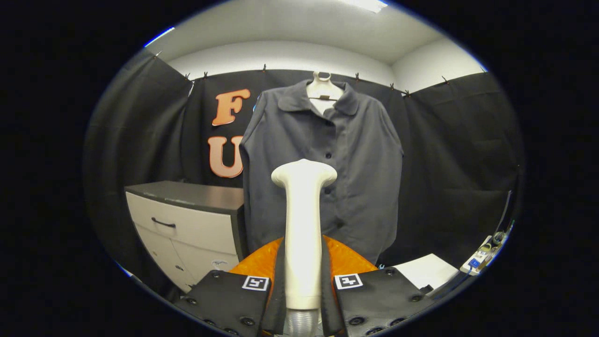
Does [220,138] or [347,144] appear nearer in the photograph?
[347,144]

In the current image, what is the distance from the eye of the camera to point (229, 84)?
1010mm

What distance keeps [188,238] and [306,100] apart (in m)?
0.635

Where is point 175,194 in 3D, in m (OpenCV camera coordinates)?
(-0.461, 0.081, 0.409)

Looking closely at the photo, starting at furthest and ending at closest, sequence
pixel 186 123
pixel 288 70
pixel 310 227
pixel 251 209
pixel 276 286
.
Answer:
pixel 288 70
pixel 186 123
pixel 251 209
pixel 310 227
pixel 276 286

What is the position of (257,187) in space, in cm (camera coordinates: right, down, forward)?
(-11.5, 3.9, 37.3)

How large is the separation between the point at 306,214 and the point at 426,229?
4.881 feet

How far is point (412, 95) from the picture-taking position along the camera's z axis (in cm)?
107.3

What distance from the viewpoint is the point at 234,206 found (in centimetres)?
40.0

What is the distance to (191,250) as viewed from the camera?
0.369 m

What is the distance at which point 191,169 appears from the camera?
3.267 feet

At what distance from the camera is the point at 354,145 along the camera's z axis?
1.355ft

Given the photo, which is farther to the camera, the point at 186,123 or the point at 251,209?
the point at 186,123

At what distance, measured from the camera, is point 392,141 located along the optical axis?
402 mm

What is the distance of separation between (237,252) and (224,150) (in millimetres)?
885

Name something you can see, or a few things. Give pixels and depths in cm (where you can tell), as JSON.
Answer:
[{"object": "dark handle", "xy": [168, 225]}, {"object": "white cabinet", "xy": [187, 232], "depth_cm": 35.7}, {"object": "white table", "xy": [426, 271]}]

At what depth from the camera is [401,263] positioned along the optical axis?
1.064 meters

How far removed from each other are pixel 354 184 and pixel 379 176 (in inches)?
3.14
